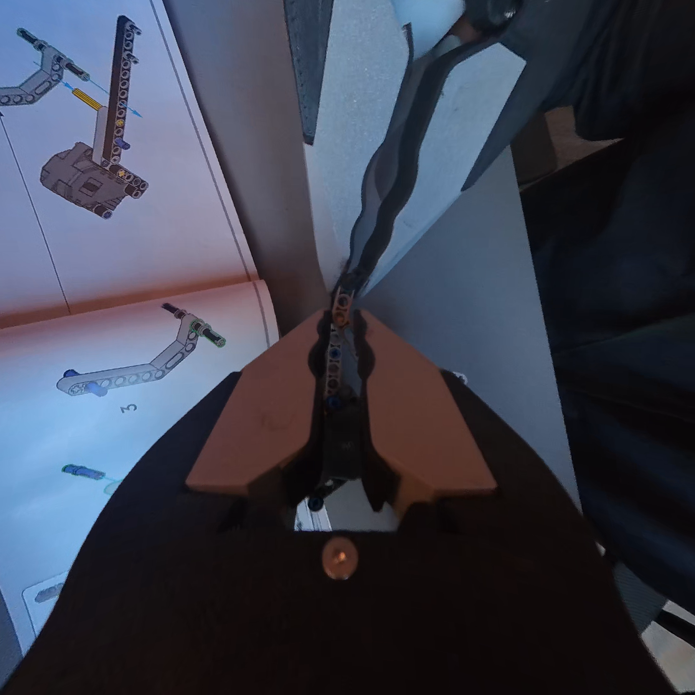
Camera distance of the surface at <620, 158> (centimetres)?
23.7 centimetres
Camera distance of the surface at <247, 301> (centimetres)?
14.4 centimetres
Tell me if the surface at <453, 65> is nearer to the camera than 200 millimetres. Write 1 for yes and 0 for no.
1
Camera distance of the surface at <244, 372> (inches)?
3.7 inches
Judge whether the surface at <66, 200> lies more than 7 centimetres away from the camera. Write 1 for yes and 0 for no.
1
